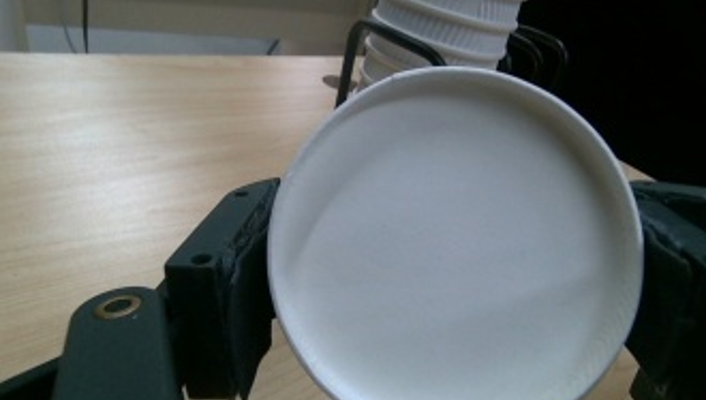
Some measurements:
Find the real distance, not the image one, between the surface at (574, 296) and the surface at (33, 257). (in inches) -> Around 9.6 inches, point to point.
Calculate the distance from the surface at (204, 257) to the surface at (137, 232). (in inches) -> It's about 8.2 inches.
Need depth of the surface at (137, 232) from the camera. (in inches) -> About 10.2 inches from the camera.
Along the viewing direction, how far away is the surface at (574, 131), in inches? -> Depth: 3.3 inches.
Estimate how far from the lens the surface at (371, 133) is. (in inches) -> 3.4 inches.
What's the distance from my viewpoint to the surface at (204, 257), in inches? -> About 3.0 inches from the camera.
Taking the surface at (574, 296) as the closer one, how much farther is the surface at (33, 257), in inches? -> My estimate is 5.9 inches.
